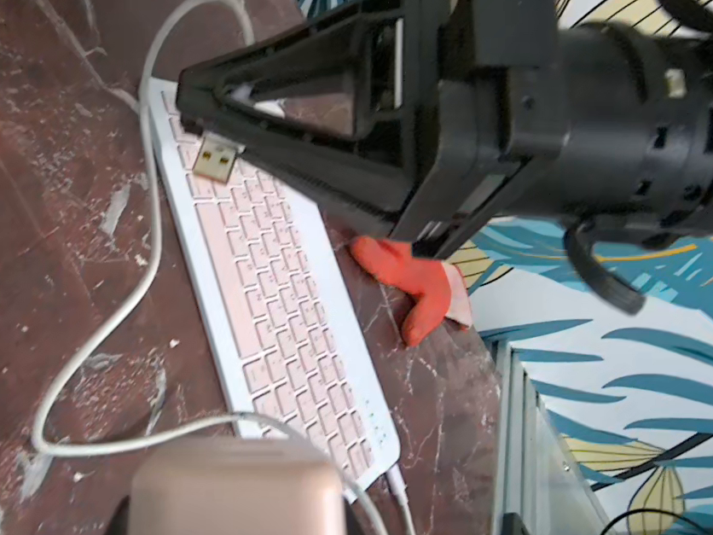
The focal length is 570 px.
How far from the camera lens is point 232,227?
330 mm

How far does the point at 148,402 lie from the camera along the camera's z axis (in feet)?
0.81

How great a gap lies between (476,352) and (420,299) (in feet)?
0.43

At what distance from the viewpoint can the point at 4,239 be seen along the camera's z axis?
0.20m

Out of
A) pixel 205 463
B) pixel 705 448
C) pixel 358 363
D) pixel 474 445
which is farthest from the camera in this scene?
pixel 705 448

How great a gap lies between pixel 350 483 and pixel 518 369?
1.360 feet

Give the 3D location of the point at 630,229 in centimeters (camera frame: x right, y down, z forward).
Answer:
(7.8, -1.2, 19.2)

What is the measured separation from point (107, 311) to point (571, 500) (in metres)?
0.62

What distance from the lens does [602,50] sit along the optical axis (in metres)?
0.18

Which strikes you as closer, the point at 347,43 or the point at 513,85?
the point at 513,85

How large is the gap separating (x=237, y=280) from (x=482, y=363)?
0.38m

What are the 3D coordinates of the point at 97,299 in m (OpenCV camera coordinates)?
(-0.113, 0.014, 0.235)

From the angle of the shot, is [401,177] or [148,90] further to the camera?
[148,90]

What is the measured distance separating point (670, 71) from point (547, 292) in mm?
539

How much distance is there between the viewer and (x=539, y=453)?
2.232ft

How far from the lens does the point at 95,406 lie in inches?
8.69

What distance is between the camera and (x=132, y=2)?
31.6 centimetres

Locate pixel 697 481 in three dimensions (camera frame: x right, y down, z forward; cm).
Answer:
(35.6, 21.1, 75.7)

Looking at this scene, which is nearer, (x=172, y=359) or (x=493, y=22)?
(x=493, y=22)

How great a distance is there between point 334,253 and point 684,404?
468 millimetres

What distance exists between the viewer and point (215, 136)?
7.08 inches

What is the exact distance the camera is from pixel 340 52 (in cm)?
18.6

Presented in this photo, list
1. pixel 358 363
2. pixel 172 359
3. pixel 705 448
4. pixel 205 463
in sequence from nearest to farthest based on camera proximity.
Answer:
pixel 205 463, pixel 172 359, pixel 358 363, pixel 705 448
